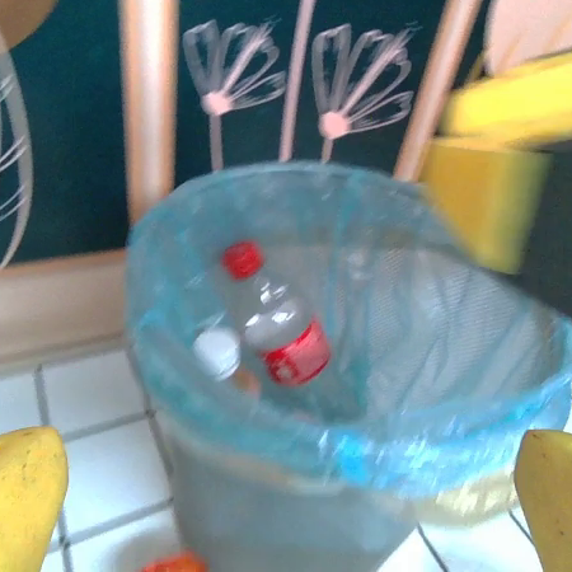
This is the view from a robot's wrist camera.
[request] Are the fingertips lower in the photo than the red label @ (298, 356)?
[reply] Yes
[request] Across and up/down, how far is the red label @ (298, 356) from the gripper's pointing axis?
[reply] Right: 9 millimetres; down: 183 millimetres
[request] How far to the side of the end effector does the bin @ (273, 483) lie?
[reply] Left: 7 millimetres
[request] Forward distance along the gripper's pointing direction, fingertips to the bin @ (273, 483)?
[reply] 115 millimetres
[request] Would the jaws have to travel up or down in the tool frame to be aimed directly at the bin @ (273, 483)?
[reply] Down
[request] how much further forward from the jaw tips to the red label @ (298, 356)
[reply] 281 millimetres
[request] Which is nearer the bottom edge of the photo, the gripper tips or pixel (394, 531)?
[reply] Pixel (394, 531)
